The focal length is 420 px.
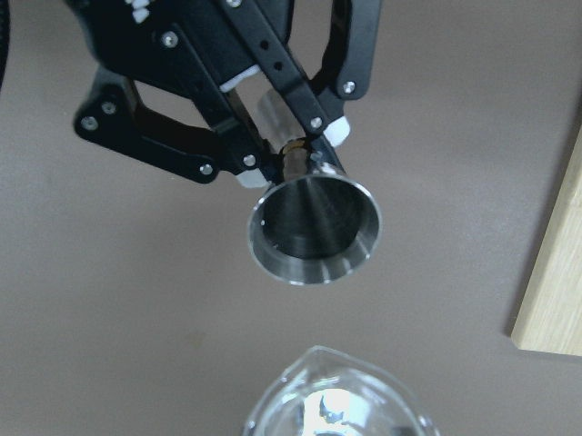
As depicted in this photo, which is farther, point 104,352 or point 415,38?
point 104,352

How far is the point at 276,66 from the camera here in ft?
0.53

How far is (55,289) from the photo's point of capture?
389 millimetres

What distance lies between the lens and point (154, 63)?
0.509 ft

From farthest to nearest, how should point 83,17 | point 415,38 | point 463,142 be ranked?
point 463,142 > point 415,38 > point 83,17

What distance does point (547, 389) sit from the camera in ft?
1.37

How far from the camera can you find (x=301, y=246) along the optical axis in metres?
0.17

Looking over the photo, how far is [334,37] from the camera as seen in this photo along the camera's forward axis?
0.568ft

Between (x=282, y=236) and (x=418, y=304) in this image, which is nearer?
(x=282, y=236)

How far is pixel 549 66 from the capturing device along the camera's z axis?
31.9 cm

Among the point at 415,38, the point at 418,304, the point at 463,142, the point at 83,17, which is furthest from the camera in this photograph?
the point at 418,304

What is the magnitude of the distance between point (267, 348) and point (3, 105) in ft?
1.01

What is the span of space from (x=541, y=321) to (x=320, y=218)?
304 millimetres

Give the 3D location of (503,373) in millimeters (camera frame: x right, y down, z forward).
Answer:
(207, 154, 411)

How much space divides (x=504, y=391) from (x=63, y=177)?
460mm

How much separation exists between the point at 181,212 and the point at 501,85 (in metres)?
0.28

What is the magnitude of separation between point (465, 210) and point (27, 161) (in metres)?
0.37

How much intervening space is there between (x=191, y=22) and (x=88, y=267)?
0.30 m

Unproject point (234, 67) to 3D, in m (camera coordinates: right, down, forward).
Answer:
(-0.022, -0.056, 0.159)

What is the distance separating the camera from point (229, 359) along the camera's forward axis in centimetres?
41.1

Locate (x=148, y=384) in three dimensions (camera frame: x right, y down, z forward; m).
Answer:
(-0.144, 0.169, 0.423)

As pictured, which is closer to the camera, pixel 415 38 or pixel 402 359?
pixel 415 38

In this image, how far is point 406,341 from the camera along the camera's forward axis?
1.317 feet
